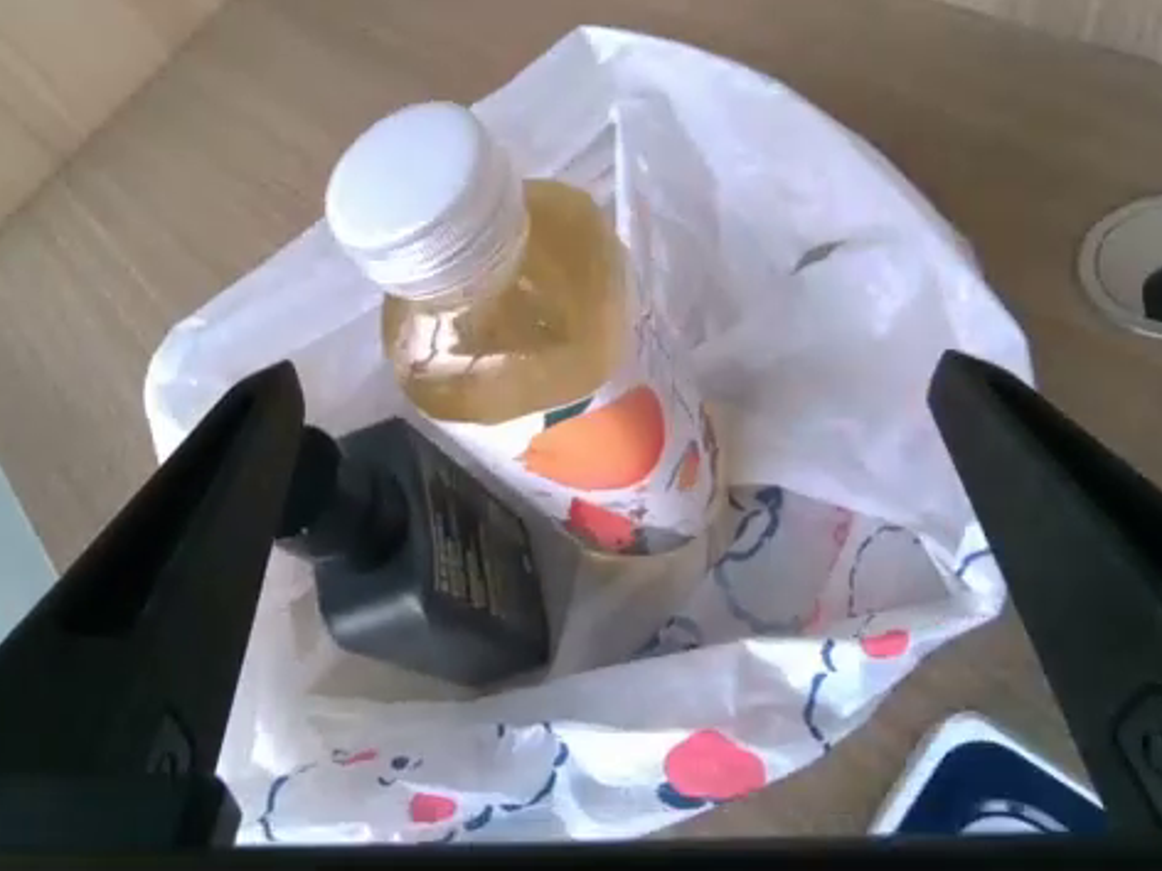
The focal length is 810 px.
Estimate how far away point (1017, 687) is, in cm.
24.3
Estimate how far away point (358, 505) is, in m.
0.213
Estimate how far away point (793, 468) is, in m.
0.270
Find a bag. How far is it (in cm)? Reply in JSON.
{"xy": [702, 168], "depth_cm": 29.4}
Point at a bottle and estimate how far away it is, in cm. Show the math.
Location: (528, 340)
Edges: (410, 397), (629, 280)
Apparent size = sqrt((629 - 410)**2 + (397 - 280)**2) = 248 px
True size ~ 6.0 cm
Distance from the camera = focal length * true size / apparent size = 810 * 6.0 / 248 = 19.6 cm
